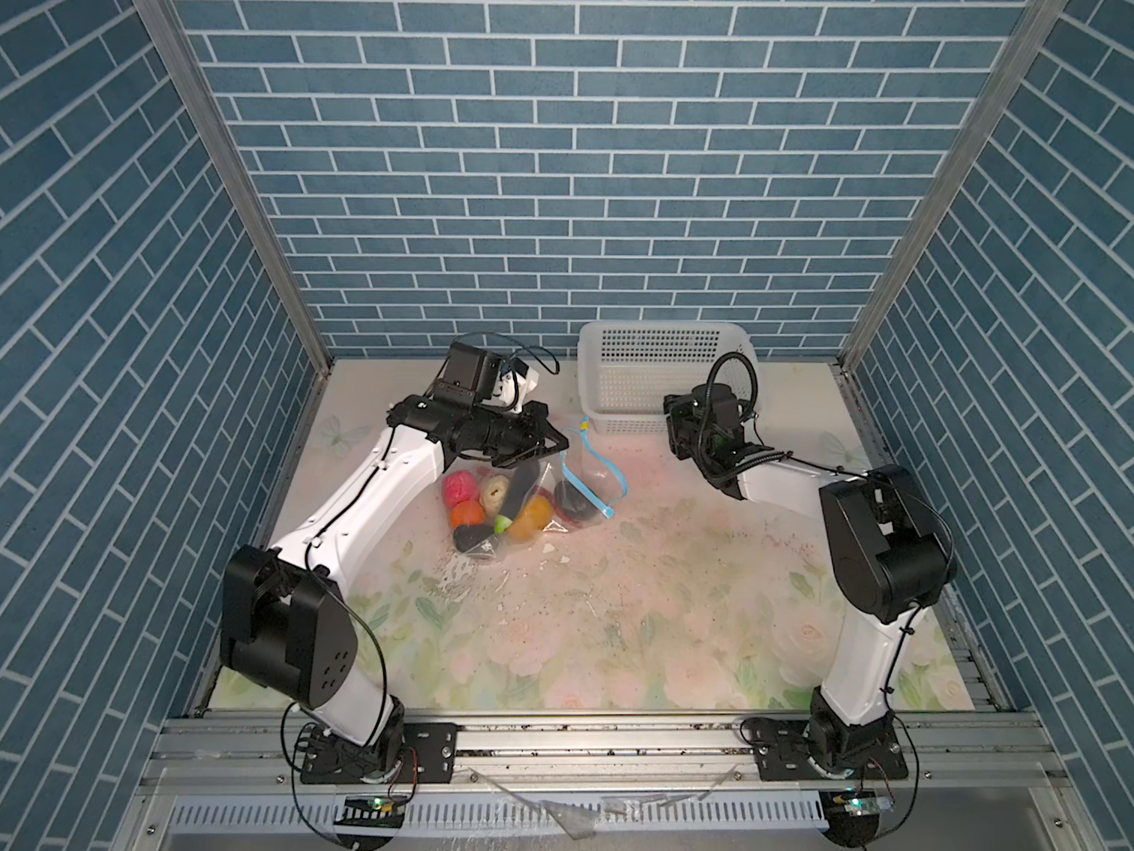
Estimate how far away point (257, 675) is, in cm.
45.6
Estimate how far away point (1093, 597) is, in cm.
69.4
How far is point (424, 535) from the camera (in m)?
0.964
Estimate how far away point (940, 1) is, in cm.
75.6
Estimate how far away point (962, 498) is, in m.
0.928
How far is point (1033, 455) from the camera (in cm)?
78.2
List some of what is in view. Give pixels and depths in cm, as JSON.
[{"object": "aluminium front rail", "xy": [187, 754], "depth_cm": 76.1}]
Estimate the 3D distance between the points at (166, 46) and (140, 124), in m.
0.127
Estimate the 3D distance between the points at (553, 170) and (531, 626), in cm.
74.7
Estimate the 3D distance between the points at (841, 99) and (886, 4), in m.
0.124
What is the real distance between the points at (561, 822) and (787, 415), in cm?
84.2
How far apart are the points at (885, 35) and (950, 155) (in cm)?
24.8
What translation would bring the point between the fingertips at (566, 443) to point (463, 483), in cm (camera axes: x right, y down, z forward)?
-17.9, 7.9, 15.0
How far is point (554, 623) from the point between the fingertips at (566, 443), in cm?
29.5
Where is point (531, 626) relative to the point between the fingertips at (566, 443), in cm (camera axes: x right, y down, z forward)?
-5.5, 29.0, 5.7
